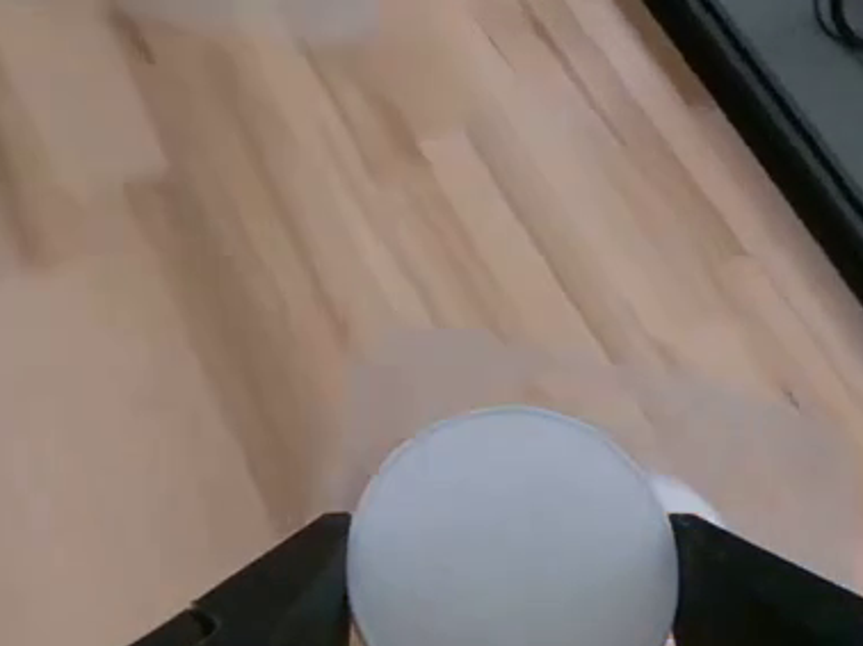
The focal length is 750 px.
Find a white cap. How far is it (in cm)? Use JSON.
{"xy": [510, 562], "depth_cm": 9.7}
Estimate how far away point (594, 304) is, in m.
0.31
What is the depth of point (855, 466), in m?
0.31
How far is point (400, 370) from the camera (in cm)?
27.6
